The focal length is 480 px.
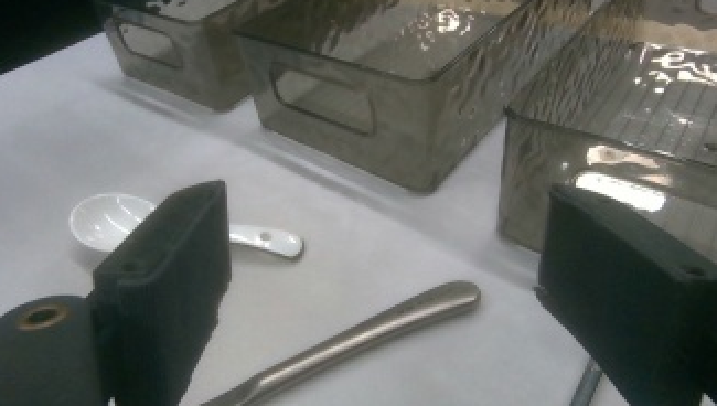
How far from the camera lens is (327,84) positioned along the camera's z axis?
0.280 meters

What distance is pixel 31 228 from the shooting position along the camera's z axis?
29.7 centimetres

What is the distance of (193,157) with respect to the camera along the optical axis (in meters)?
0.337

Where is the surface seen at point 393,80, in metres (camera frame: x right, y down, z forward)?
(0.018, -0.062, 0.239)

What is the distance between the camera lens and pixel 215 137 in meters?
0.354

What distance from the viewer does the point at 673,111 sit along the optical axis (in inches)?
12.61

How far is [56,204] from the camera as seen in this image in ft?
1.024

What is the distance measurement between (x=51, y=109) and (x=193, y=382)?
325mm

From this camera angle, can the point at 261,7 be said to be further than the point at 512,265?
Yes

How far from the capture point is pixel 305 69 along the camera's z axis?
0.279 metres

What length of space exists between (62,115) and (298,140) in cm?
22.5

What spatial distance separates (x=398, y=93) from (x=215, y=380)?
160mm

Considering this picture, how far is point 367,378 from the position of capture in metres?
0.206

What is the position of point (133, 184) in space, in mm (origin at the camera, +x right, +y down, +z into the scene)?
(-153, -13, 321)

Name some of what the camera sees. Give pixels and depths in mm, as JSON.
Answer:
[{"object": "steel handle", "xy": [371, 340], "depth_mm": 218}, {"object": "spoon", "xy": [111, 215], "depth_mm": 283}]

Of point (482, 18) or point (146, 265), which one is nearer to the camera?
point (146, 265)

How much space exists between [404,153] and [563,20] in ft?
0.626

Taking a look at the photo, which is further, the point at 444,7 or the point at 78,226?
the point at 444,7
